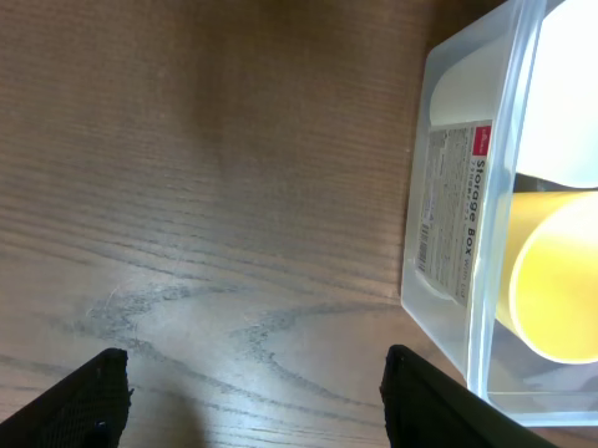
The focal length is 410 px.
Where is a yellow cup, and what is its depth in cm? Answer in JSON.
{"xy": [569, 309], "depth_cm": 19.6}
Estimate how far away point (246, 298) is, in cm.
25.6
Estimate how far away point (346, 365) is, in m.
0.271
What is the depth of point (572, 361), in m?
0.184
